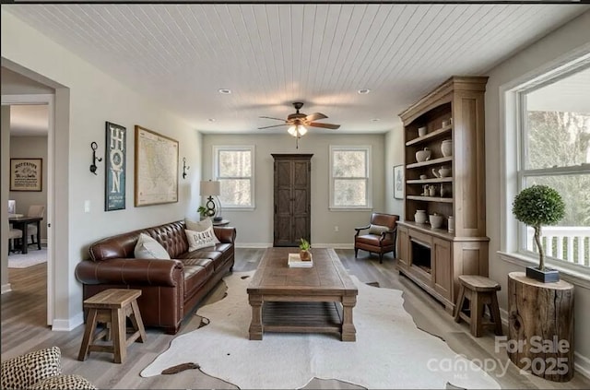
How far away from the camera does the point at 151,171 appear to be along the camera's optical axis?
485 centimetres

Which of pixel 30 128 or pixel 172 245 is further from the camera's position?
pixel 30 128

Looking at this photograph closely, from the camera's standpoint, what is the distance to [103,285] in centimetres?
333

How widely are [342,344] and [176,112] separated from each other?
4.43 m

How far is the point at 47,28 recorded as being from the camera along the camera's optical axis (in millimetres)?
2816

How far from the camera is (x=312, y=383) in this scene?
2484 millimetres

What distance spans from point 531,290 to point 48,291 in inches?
172

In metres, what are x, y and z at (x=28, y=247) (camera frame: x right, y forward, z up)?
(-5.68, 7.20, -1.12)

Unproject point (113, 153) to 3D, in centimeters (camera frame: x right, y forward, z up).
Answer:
(-212, 396, 49)

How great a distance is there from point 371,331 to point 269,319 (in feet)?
3.25

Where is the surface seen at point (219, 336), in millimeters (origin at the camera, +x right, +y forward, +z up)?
(-706, 3178, -1325)

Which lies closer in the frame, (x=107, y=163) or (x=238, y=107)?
(x=107, y=163)

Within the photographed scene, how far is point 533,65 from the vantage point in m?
3.09

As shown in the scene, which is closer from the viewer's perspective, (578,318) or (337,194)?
(578,318)

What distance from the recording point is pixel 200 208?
6680mm

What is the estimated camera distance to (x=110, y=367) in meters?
2.68

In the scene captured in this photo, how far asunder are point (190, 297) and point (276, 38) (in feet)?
8.89

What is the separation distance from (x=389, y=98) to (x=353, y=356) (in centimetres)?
342

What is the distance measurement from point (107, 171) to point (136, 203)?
71 centimetres

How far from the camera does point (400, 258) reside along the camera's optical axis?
533 centimetres

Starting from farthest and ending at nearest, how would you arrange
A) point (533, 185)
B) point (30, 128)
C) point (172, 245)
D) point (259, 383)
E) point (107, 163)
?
1. point (30, 128)
2. point (172, 245)
3. point (107, 163)
4. point (533, 185)
5. point (259, 383)

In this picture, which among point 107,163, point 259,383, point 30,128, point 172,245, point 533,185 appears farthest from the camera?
point 30,128

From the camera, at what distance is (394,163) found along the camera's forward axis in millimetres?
6863
